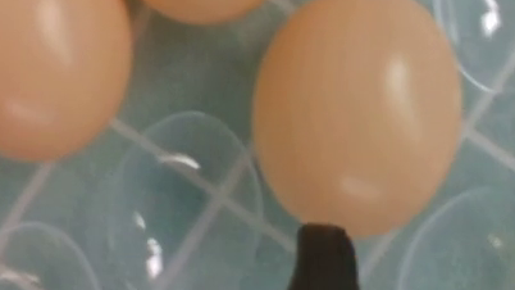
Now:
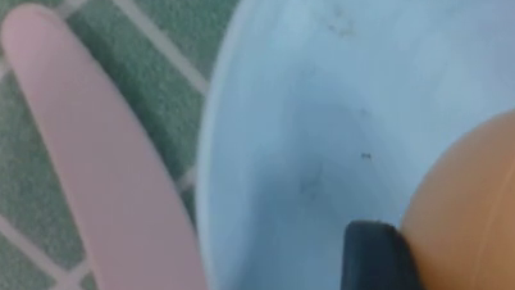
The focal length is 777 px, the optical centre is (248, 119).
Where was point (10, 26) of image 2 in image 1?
out of view
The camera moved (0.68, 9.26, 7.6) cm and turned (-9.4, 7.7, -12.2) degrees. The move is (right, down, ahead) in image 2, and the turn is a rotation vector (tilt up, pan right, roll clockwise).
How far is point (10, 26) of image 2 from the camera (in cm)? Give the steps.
In image 1: out of view, so can't triangulate
Depth by eye ≈ 14.7 cm
